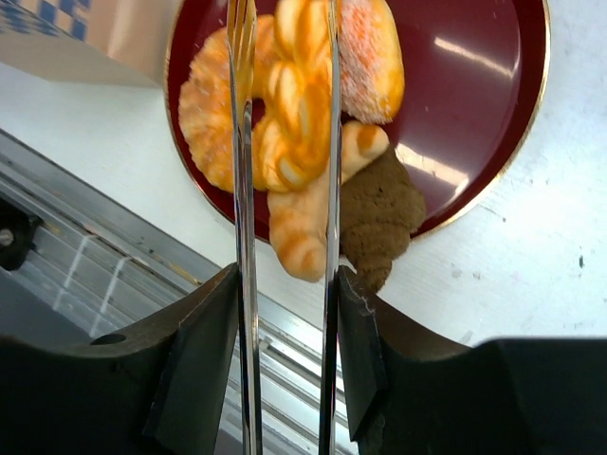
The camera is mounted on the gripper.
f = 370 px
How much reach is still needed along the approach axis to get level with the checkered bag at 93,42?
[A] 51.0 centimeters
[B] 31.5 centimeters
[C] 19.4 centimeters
[C] 19.4 centimeters
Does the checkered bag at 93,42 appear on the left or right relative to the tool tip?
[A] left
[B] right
[A] left
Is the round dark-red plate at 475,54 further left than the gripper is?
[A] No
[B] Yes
[A] No
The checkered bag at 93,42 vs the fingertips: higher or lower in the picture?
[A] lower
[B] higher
[B] higher
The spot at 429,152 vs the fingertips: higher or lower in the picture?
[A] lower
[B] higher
[B] higher
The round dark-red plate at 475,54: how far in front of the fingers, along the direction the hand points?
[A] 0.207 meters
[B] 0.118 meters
[A] 0.207 meters
